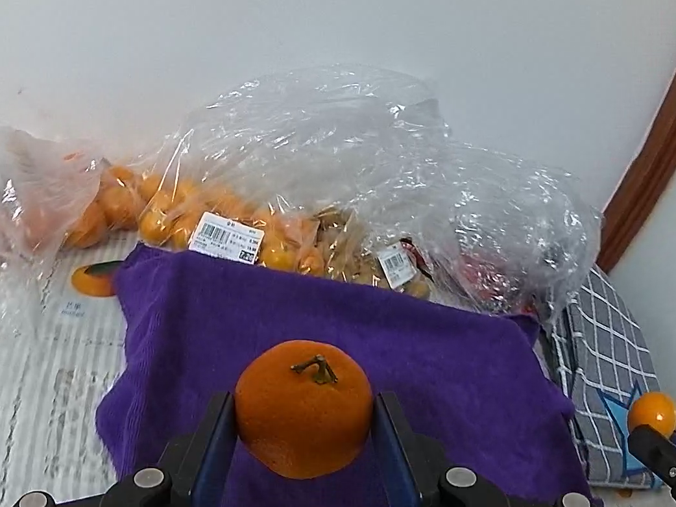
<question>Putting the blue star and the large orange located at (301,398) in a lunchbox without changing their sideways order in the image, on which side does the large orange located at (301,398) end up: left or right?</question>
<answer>Left.</answer>
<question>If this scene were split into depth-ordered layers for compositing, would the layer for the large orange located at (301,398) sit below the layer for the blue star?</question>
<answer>No.</answer>
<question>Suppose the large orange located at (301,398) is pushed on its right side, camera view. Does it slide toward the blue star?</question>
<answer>No.</answer>
